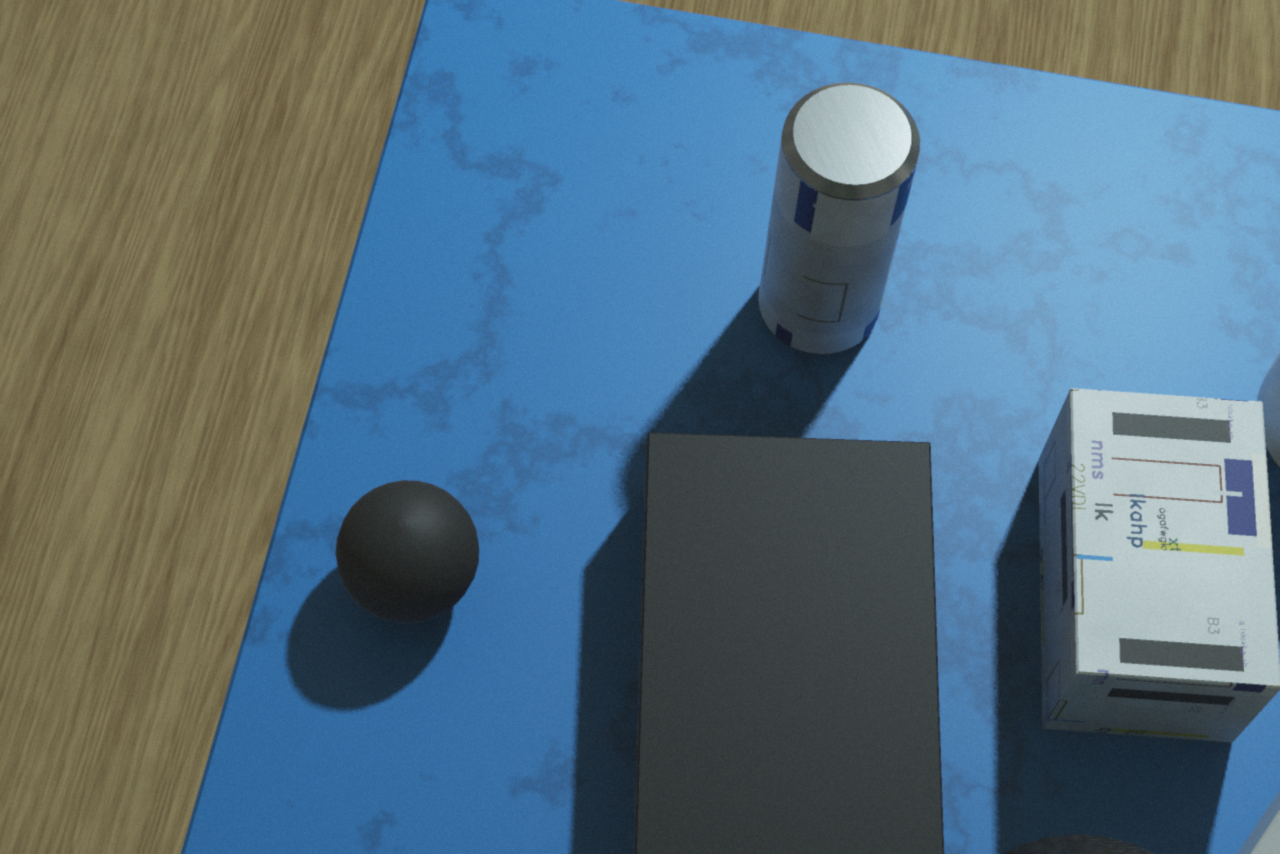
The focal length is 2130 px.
What is the distance between the can at 836,215 and the box at 1156,567, measured point to point?
=> The vector from the can at 836,215 to the box at 1156,567 has a length of 18.0 centimeters.
Find the real distance, not the image one, between the ball at 407,551 and point 580,765.
=> The direct distance between the ball at 407,551 and point 580,765 works out to 11.0 centimeters.
Checking: how far is the ball at 407,551 from my camera right now?
=> Looking through the camera, the ball at 407,551 is about 81.8 centimeters away.
For the box at 1156,567 and point 765,191, which is farther from the camera?
=> Seen from the camera, of the box at 1156,567 and point 765,191 the further one is point 765,191.
So how far away from us is the can at 836,215 in this picture?
=> The can at 836,215 lies at roughly 81.4 centimeters from the camera.
I'd like the distance from the camera to point 921,847.
=> The depth of point 921,847 is 77.3 centimeters.
